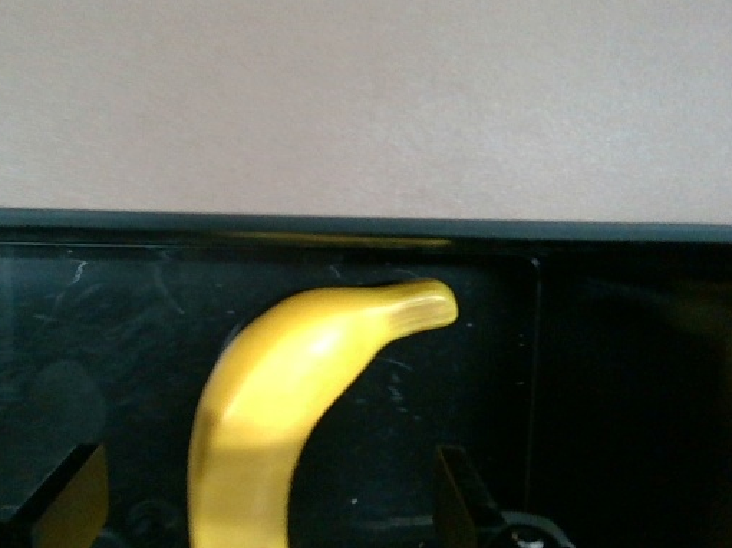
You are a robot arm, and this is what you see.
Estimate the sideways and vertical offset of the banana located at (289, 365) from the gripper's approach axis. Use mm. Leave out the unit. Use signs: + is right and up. [5, 30]
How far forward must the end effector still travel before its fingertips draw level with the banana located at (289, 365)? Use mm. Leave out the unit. 14
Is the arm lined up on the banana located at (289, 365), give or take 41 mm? Yep.
